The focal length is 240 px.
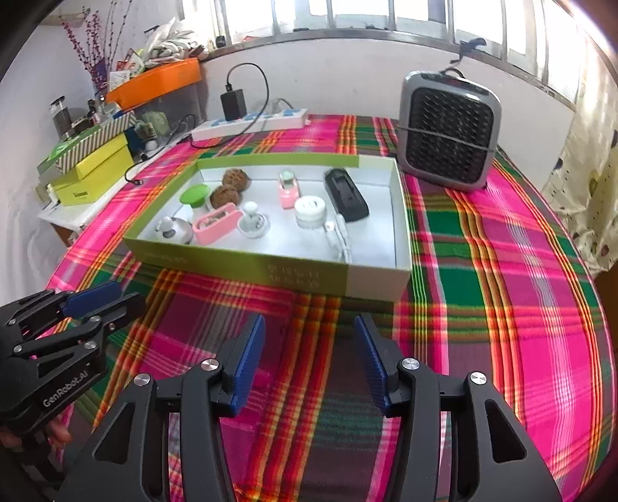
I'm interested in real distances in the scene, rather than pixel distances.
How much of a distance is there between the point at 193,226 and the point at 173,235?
2.2 cm

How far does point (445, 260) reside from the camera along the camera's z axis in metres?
0.17

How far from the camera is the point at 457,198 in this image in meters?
0.23

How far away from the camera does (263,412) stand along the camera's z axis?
112mm

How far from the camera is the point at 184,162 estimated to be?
35.8 centimetres

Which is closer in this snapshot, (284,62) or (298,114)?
(298,114)

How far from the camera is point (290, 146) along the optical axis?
33.7cm

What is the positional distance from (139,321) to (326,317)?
15.1cm

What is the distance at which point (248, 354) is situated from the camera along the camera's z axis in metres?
0.09

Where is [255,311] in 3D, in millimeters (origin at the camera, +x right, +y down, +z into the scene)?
(-35, 35, 157)

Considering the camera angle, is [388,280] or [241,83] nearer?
[388,280]

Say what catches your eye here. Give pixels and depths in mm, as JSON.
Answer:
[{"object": "tray", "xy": [270, 270], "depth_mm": 149}, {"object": "orange bin", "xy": [155, 83], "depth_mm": 347}, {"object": "grey grilled desk heater", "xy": [450, 133], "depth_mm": 190}, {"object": "white power strip", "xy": [251, 124], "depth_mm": 370}]

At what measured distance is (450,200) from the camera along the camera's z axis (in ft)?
0.72

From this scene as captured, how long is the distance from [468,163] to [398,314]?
0.19 metres

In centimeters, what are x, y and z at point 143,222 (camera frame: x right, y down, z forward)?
(-16.5, -3.7, 19.6)

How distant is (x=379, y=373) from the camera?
7.4 cm

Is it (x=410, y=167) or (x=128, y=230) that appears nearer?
(x=128, y=230)

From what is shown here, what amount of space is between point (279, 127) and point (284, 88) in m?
0.20
